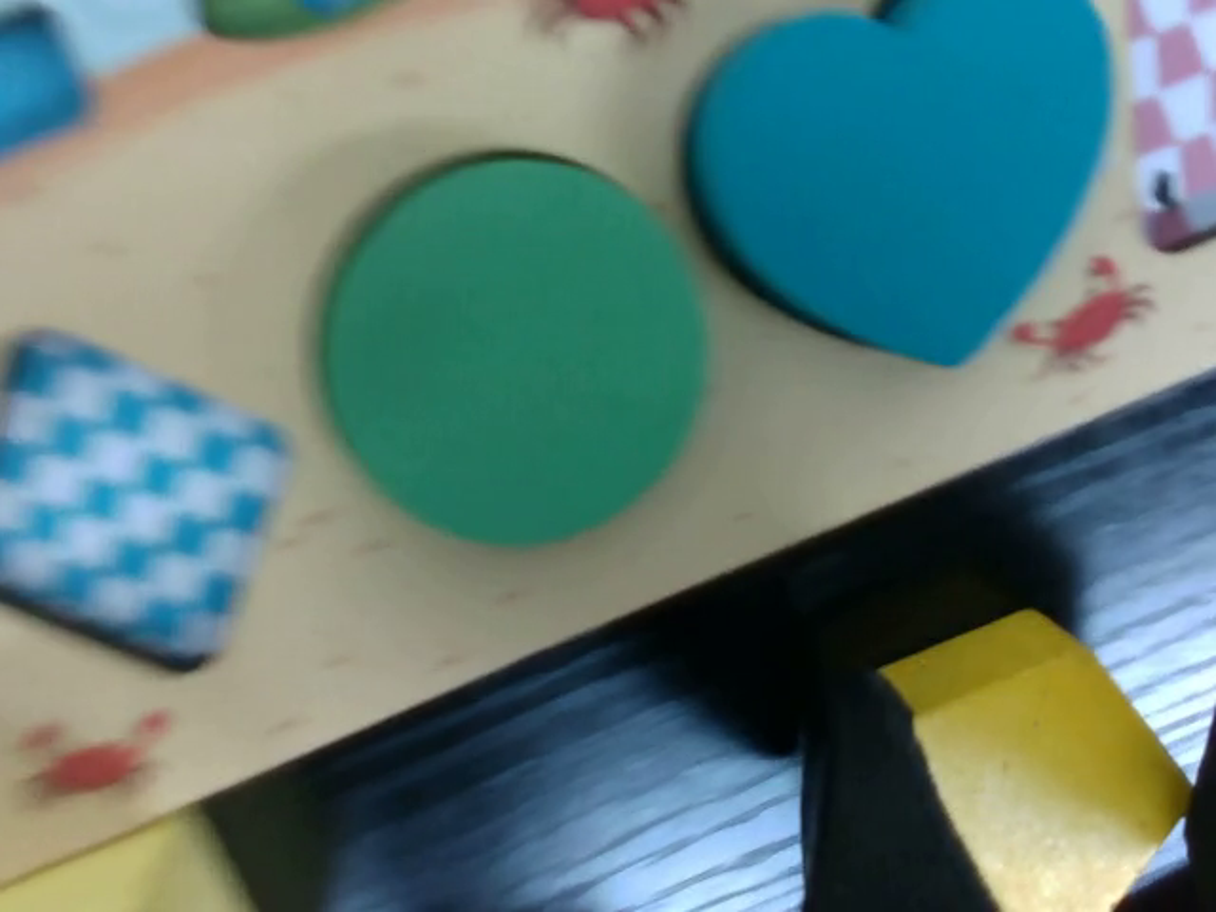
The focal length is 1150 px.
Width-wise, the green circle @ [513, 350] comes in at 3.3 cm.
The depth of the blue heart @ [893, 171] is 10.1 cm.
